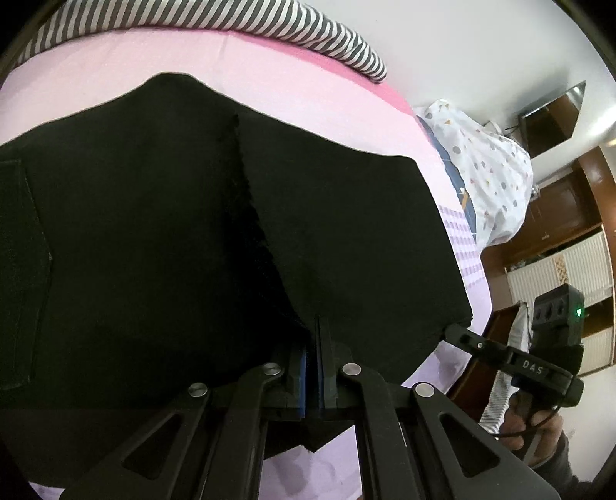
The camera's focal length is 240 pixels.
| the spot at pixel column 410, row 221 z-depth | 0.211 m |
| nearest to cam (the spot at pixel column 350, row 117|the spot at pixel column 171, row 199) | the spot at pixel column 171, row 199 |
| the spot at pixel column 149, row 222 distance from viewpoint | 0.097 m |
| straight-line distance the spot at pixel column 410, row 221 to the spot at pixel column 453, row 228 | 0.175 m |
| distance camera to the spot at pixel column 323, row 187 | 0.171 m |
